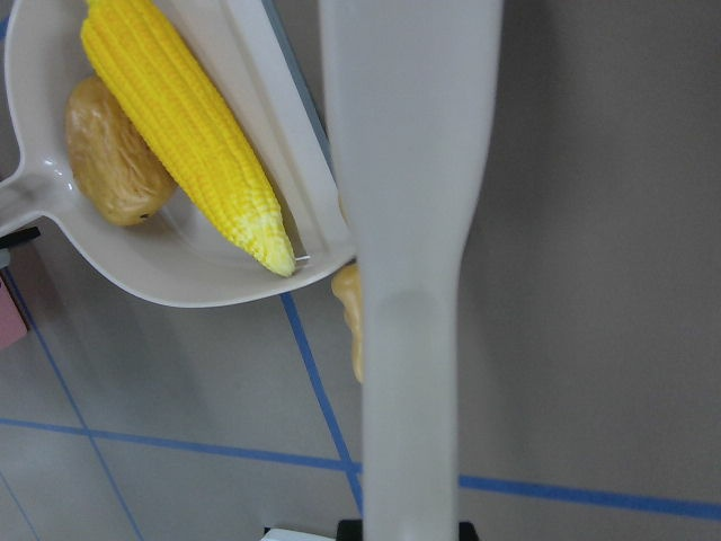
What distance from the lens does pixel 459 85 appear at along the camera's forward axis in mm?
129

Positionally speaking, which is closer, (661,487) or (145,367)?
(661,487)

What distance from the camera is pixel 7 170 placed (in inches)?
18.87

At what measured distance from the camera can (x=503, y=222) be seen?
10.10 inches

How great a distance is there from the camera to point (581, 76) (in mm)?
214

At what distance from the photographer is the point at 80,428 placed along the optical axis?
24.54 inches

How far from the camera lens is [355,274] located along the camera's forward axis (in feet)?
0.93

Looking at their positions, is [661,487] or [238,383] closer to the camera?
[661,487]

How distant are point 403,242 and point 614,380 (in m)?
0.18

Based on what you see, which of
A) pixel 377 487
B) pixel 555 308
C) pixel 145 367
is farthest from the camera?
pixel 145 367

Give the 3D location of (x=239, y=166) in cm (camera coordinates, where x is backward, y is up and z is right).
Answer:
(-29.2, 5.8, -6.9)

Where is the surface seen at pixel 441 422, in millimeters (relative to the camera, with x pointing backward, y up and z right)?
(-125, -37, 19)

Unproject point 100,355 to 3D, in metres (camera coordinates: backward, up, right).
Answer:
(-0.526, -0.088, -0.264)

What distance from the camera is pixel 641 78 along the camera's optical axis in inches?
8.04

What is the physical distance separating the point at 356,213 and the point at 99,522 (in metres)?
0.77

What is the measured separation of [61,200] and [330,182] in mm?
185

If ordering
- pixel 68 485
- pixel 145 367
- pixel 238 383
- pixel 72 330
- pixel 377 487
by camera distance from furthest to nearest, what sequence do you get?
pixel 68 485
pixel 72 330
pixel 145 367
pixel 238 383
pixel 377 487

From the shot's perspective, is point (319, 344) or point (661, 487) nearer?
point (661, 487)

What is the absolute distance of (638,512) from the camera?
0.28m

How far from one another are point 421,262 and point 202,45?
24.0 cm

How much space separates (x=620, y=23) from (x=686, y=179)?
0.221 feet

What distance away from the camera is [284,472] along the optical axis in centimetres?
43.7

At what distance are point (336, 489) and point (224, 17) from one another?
34.0 cm
